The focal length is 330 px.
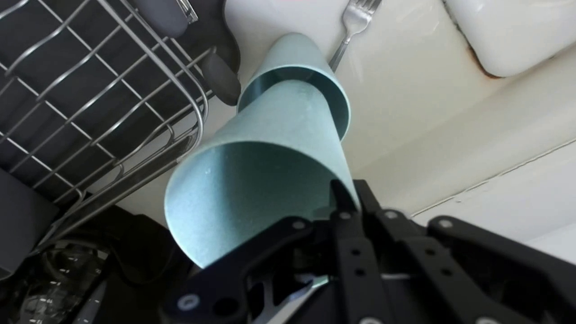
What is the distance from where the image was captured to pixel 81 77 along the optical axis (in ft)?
1.14

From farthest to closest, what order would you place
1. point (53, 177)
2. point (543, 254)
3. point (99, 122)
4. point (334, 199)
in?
point (53, 177)
point (99, 122)
point (334, 199)
point (543, 254)

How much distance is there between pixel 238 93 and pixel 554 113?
29.4cm

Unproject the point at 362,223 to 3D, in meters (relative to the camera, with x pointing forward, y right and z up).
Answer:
(0.123, 0.027, -0.022)

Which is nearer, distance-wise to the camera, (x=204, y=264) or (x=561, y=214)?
(x=204, y=264)

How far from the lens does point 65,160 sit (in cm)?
40.4

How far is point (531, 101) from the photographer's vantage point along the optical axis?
0.33 meters

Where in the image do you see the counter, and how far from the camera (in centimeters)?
[405,112], 39.3 centimeters

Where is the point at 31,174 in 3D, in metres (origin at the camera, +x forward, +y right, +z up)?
(0.415, -0.326, -0.013)

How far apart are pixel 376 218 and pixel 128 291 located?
0.43 metres

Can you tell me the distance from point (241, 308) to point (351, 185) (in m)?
0.07

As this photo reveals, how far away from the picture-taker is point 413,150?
0.41m

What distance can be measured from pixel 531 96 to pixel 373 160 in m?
0.18

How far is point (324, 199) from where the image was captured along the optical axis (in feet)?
0.66

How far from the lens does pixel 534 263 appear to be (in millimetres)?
98

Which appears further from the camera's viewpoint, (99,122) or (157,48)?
(99,122)

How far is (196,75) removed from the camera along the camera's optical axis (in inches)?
13.44

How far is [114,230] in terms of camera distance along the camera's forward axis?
1.592 ft

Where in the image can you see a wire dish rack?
[121, 90]
